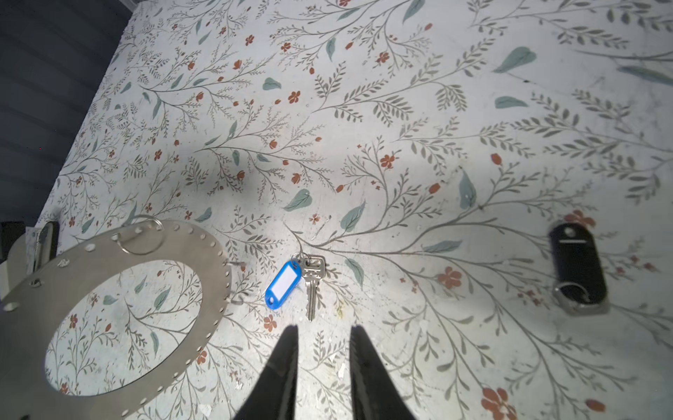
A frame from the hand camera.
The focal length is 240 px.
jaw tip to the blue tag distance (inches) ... 5
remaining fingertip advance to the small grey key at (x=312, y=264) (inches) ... 4
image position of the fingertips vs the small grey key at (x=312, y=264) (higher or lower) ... lower
